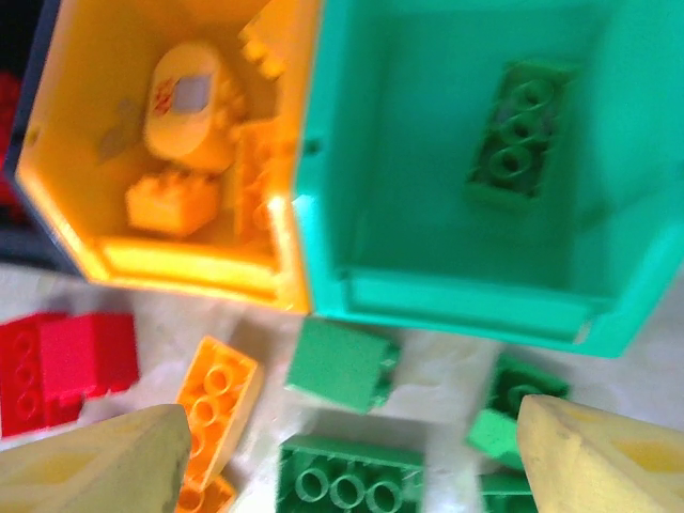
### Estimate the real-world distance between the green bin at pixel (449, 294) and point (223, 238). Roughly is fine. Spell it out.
thirteen centimetres

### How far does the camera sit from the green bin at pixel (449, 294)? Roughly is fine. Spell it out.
sixteen centimetres

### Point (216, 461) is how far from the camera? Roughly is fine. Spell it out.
nineteen centimetres

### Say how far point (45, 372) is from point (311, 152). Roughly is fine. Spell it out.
eighteen centimetres

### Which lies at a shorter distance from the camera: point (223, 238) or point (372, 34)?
point (372, 34)

